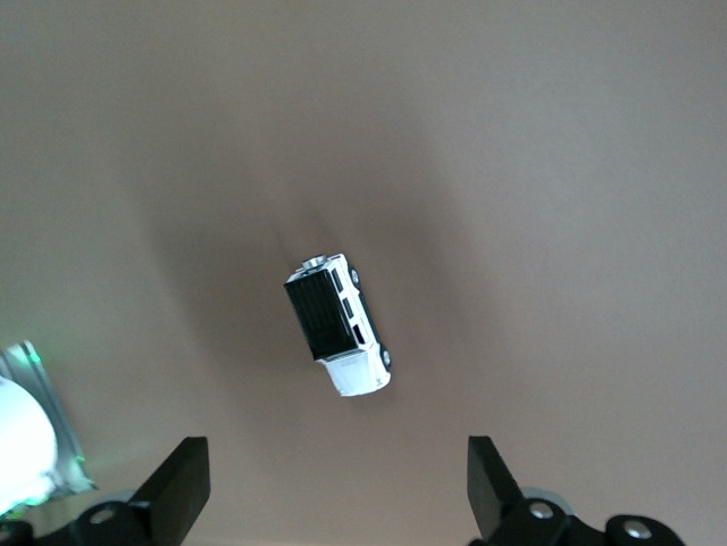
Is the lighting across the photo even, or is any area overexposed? The lighting is uneven, with an overexposed bright area at the lower left.
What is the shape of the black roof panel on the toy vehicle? Roughly rectangular.
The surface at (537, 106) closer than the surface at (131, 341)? yes
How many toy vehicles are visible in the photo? One toy vehicle.
